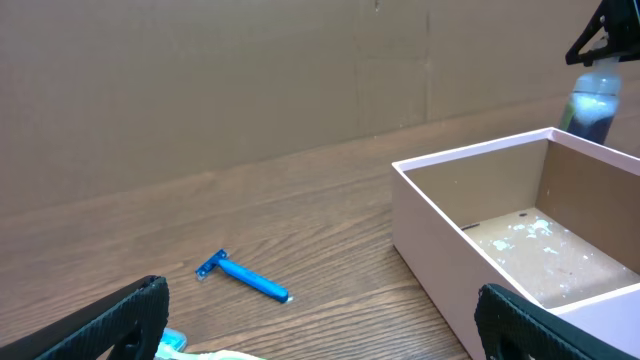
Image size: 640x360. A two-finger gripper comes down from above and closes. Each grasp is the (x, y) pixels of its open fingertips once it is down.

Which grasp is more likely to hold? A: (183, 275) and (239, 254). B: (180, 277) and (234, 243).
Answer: A

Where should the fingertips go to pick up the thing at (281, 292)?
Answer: [[231, 290], [256, 269]]

